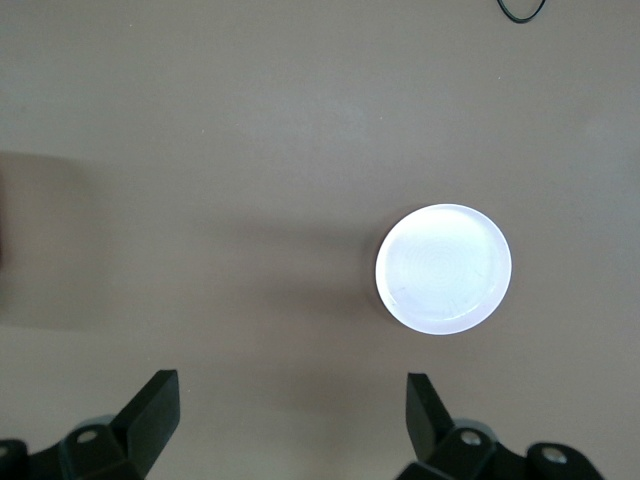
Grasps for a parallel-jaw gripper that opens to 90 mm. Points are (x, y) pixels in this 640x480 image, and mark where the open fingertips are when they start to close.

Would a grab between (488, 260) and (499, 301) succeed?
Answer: No

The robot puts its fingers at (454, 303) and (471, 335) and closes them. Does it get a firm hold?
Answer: Yes

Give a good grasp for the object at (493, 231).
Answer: [[368, 281], [428, 281]]

